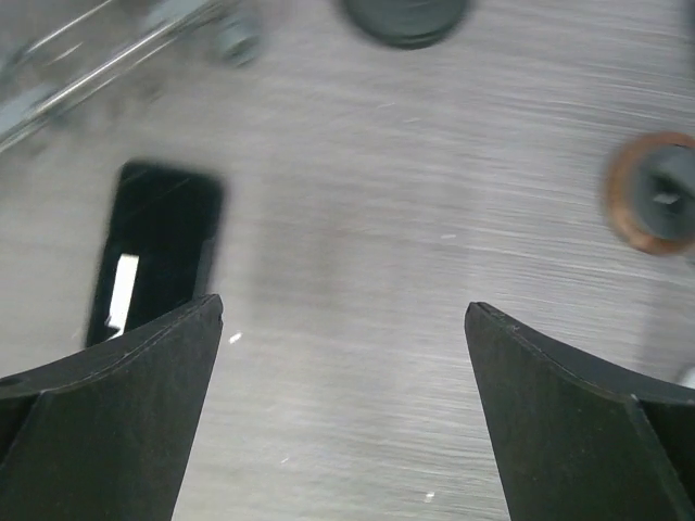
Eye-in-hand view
To reach the dish rack at [27, 71], the phone would have to move horizontally in the image, toward the left.
The dish rack at [27, 71] is the target; the vertical direction the phone needs to travel in the image is up.
